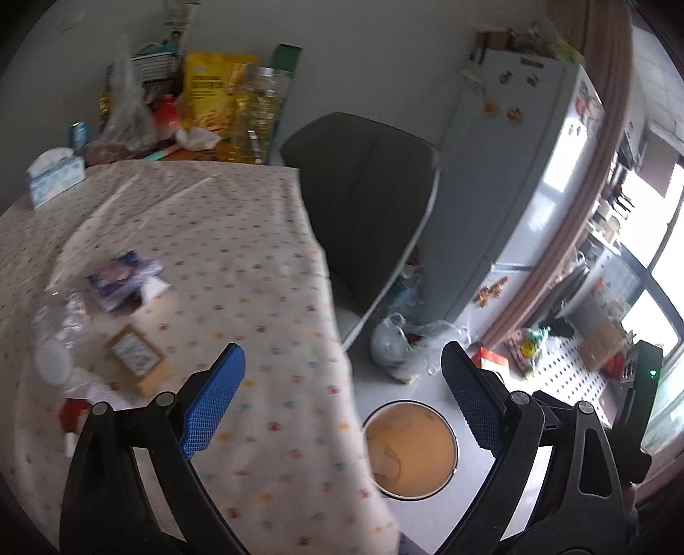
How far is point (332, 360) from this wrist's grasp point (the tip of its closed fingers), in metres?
0.098

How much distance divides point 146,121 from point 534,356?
204.4 cm

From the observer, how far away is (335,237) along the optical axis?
78.7 centimetres

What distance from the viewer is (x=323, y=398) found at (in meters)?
0.185

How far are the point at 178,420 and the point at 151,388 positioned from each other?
0.114m

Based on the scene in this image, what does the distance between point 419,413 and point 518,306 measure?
3.103ft

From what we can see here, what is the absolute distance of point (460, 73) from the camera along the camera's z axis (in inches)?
31.60

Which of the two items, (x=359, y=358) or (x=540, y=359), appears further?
(x=540, y=359)

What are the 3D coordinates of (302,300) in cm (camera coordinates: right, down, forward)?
(-4.0, 2.7, 26.2)

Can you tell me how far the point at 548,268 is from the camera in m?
0.971

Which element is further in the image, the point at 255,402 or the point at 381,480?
the point at 381,480

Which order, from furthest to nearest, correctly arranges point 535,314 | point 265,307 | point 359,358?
point 535,314
point 359,358
point 265,307

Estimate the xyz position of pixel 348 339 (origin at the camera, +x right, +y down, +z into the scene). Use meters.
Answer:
(0.016, 0.161, 0.629)

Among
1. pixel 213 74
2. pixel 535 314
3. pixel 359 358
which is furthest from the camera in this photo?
pixel 535 314

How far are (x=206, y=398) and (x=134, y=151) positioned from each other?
0.666 m

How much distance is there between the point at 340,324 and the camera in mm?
647

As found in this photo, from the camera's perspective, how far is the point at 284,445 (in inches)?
5.83

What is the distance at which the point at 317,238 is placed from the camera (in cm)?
80.6

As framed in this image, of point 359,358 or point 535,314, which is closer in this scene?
point 359,358

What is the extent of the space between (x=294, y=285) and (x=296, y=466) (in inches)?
7.10

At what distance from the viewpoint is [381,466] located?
1.880 feet

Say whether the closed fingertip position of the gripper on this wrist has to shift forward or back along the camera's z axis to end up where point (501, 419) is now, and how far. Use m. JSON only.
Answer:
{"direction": "back", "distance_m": 0.069}

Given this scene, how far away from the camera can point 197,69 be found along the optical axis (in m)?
0.487

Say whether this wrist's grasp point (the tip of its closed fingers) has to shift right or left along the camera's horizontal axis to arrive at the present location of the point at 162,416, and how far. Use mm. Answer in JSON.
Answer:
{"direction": "left", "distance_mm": 53}

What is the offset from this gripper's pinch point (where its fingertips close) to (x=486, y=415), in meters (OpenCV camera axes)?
(0.049, 0.013, -0.062)

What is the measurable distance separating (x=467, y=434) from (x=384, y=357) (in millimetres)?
538

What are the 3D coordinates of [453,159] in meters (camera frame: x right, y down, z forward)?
(0.488, -0.497, 0.995)
